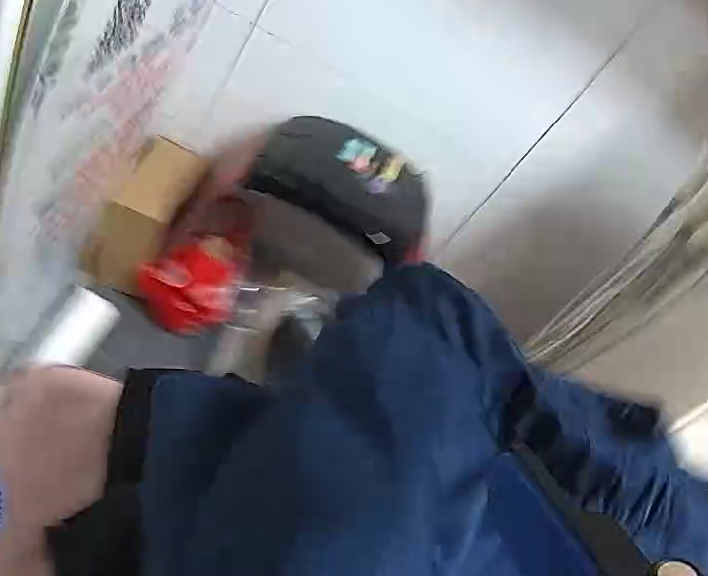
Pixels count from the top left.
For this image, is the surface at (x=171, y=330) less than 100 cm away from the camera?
nope

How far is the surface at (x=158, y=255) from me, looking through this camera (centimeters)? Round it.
123 cm

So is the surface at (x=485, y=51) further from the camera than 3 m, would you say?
nope

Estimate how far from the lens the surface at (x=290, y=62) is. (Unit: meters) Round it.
1.18 m

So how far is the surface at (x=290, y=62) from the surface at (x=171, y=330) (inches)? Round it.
25 in

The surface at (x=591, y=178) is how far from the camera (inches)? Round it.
49 in

